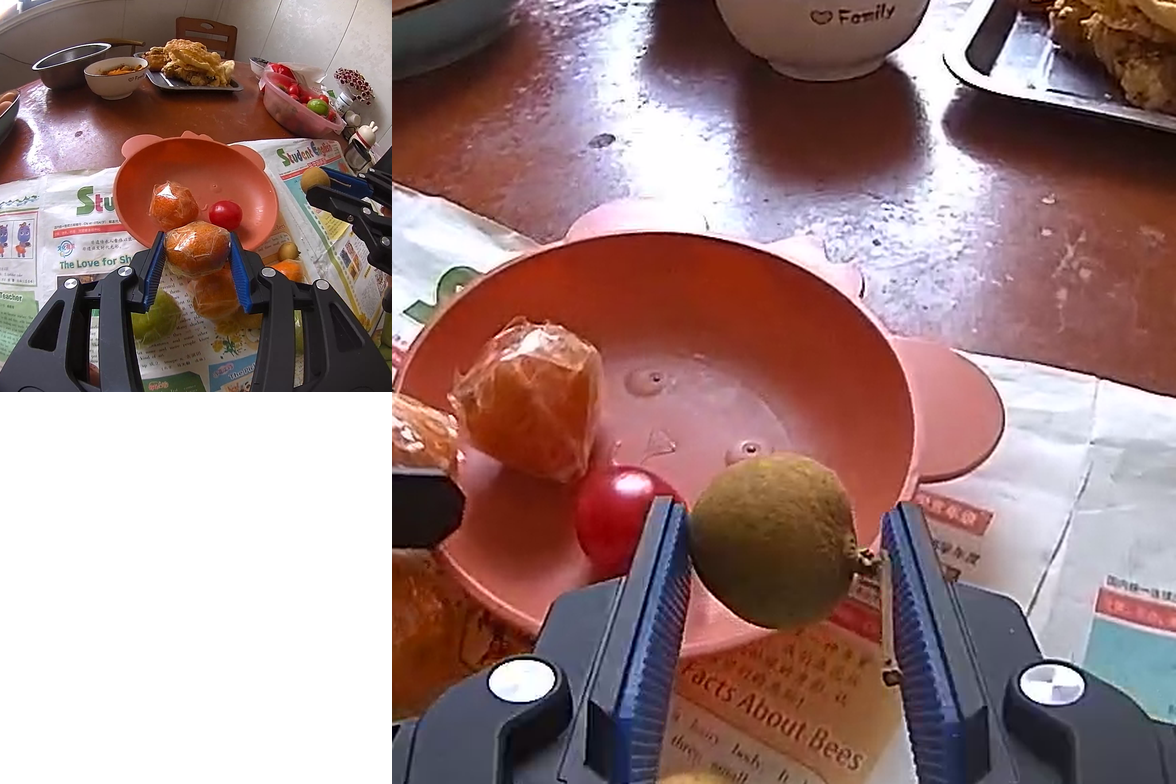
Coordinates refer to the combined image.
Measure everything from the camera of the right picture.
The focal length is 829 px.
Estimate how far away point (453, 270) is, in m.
0.296
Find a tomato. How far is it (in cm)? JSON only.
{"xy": [616, 513], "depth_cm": 19.1}
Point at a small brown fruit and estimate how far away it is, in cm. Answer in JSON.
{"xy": [777, 540], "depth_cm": 11.5}
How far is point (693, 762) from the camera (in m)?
0.167
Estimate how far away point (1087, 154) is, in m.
0.338
